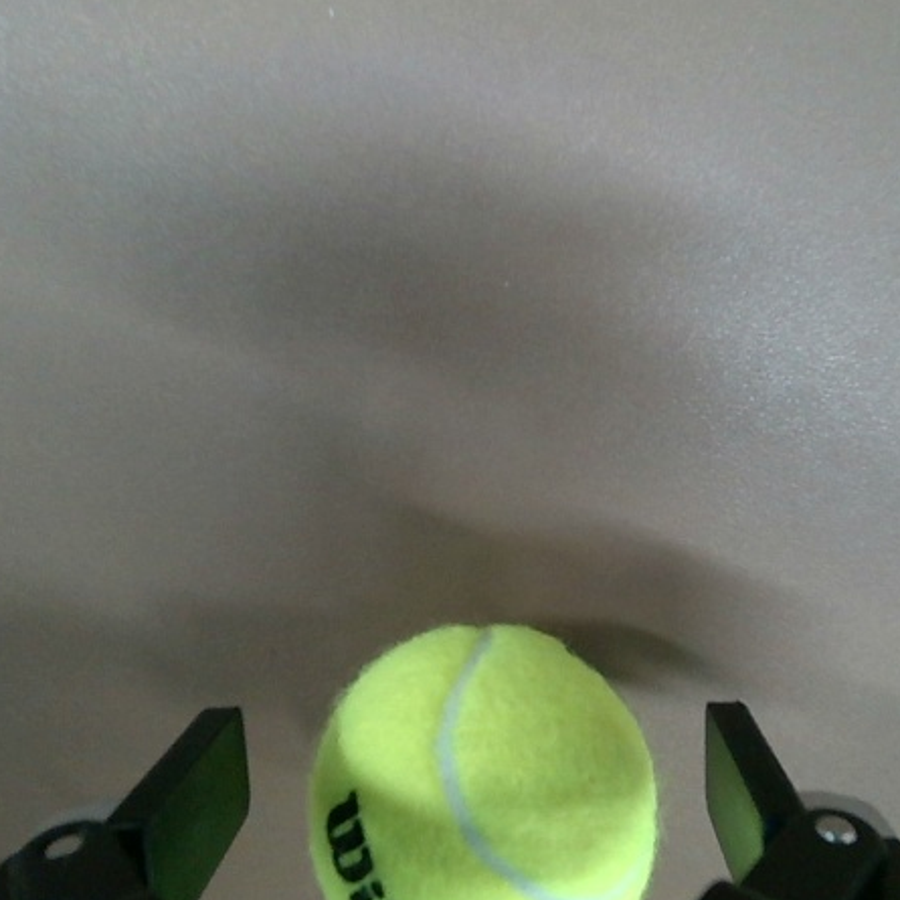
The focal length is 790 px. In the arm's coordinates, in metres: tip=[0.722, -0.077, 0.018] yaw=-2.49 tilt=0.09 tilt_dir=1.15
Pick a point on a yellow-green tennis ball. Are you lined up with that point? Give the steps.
Yellow-green tennis ball: pixel (480, 791)
Going straight down, the gripper lands at: (477, 724)
Gap right in the picture ≈ 0.004 m
Gap up in the picture ≈ 0.002 m
Picture right, in the arm's axes = (cos(yaw), sin(yaw)) = (cos(-2.49), sin(-2.49)) = (-0.795, -0.606)
Picture up, in the arm's axes = (-sin(yaw), cos(yaw)) = (0.606, -0.795)
Move = gap right × picture right + gap up × picture up = 0.004 × (-0.795, -0.606) + 0.002 × (0.606, -0.795) = (-0.002, -0.004) m
Target = tip + move = (0.722, -0.077) + (-0.002, -0.004) = (0.720, -0.081) m
Length of the move = √((-0.002)² + (-0.004)²) = 0.004 m
Lined up (within 0.02 m)? 0.004 < 0.02, so yes
